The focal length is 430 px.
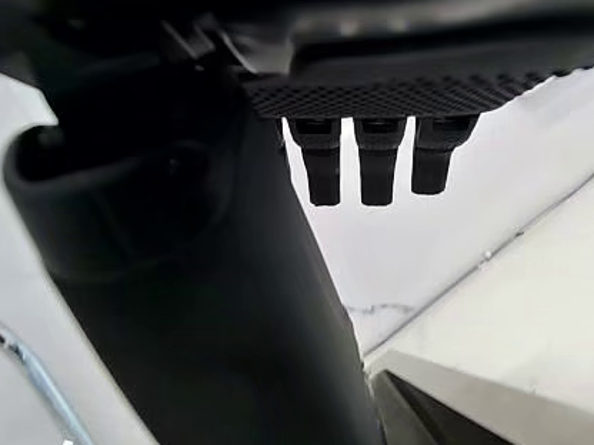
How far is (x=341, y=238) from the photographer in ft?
1.81

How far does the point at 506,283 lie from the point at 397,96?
509 millimetres

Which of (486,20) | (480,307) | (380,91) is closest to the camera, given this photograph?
(486,20)

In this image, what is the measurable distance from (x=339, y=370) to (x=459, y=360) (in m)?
0.48

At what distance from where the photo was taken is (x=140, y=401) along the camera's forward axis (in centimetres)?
6.3

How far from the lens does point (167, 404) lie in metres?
0.06

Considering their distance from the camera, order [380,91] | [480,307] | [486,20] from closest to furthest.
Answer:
1. [486,20]
2. [380,91]
3. [480,307]

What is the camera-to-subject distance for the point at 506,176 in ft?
1.83

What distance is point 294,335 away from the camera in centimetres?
6.2

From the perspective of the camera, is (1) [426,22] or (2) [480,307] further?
(2) [480,307]

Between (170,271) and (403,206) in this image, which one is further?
(403,206)

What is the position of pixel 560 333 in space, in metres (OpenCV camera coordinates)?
(0.316, 0.133, 0.486)

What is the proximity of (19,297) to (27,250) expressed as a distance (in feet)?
0.18

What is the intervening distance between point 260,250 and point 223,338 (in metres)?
0.01

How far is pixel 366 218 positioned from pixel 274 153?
0.50m

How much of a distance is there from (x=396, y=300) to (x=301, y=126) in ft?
1.47

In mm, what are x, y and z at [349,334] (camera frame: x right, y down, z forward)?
(9, 20, 77)

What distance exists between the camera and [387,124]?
121mm

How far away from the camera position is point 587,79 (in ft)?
1.91

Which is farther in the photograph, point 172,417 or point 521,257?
point 521,257

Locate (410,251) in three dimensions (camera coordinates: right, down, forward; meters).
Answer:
(0.145, 0.038, 0.543)

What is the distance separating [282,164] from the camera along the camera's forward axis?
0.06 metres

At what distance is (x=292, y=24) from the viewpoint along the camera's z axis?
0.170 ft
